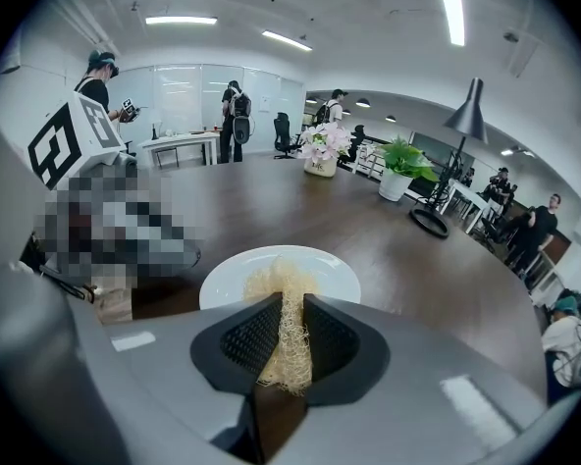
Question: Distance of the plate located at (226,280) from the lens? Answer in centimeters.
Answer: 15.7 centimeters

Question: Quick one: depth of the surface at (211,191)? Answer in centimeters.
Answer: 32.9 centimeters

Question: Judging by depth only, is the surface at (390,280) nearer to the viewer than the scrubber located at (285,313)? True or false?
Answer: False

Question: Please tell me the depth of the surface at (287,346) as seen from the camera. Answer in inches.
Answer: 3.9 inches

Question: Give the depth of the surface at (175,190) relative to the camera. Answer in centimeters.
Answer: 31.3 centimeters

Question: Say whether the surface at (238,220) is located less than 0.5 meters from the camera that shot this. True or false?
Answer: True

